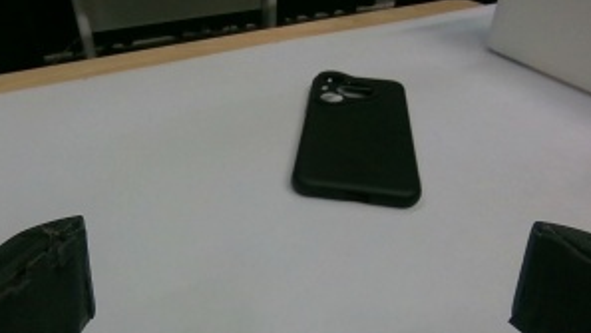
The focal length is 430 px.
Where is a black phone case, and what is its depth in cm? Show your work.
Position in the image: (355, 162)
Endpoints: (304, 132), (412, 145)
Apparent size = sqrt((412 - 304)^2 + (145 - 132)^2) = 109 px
Real size: about 7.3 cm
Depth = focal length * real size / apparent size = 430 * 7.3 / 109 = 28.8 cm
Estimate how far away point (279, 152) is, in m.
0.30
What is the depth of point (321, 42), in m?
0.46
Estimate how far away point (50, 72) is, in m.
0.43
